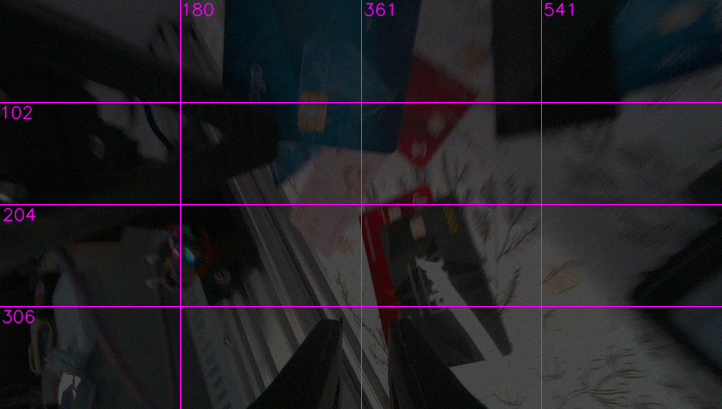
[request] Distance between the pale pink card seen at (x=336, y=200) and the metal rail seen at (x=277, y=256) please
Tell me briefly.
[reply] It's about 0.072 m.
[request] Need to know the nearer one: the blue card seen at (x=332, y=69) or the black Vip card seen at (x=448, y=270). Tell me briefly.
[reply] That would be the blue card.
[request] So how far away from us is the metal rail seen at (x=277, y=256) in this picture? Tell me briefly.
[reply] Roughly 0.285 m from the viewpoint.
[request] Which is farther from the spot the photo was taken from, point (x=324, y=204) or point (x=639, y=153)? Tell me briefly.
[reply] Point (x=324, y=204) is further.
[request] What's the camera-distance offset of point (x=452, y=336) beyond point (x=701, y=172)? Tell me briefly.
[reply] About 0.051 m.
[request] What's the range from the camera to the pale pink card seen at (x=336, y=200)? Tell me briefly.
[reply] Close to 0.254 m.
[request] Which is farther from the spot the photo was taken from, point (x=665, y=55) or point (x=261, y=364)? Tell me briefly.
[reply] I'd go with point (x=261, y=364).
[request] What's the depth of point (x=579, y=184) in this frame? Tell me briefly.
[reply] 0.163 m, roughly.
